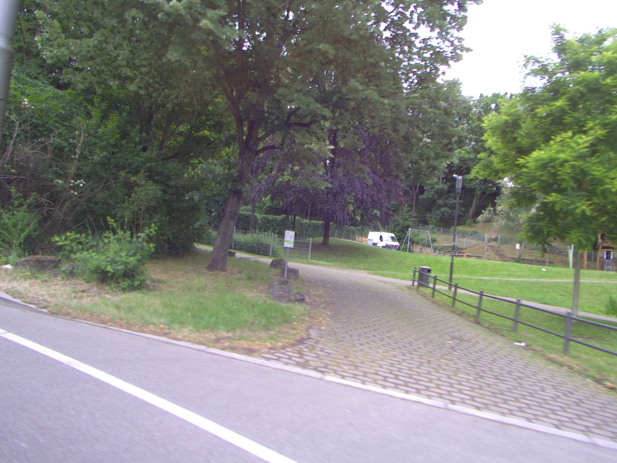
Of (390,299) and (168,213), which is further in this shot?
(168,213)

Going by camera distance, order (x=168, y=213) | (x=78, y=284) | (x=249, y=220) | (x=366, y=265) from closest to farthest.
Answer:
(x=78, y=284), (x=168, y=213), (x=366, y=265), (x=249, y=220)

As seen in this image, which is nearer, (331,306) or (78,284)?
(78,284)

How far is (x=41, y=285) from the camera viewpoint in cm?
666

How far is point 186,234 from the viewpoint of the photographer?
13.4 m

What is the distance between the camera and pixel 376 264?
25.4 meters

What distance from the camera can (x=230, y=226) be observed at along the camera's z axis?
1142 cm

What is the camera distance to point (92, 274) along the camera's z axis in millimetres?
7033

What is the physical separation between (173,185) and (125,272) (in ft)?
19.9

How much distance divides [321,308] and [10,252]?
676 centimetres

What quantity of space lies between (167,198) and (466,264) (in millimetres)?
20311

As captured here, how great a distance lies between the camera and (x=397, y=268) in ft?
80.5

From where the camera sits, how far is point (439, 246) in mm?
47262

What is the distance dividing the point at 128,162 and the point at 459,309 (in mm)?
10780

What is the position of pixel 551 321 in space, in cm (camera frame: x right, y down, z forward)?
(653, 233, 1015)

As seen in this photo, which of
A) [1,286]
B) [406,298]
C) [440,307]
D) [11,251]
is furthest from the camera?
[406,298]

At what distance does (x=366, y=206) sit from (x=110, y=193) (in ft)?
55.4

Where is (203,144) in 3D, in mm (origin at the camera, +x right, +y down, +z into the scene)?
(-4353, -3464, 15851)

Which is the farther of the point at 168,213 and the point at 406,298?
the point at 168,213

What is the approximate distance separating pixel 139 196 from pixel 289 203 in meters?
15.0

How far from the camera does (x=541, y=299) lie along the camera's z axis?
1715 cm

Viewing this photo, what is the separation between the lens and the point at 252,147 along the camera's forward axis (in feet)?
38.1

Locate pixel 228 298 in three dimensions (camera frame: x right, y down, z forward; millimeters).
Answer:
(-1516, 1224, 7165)
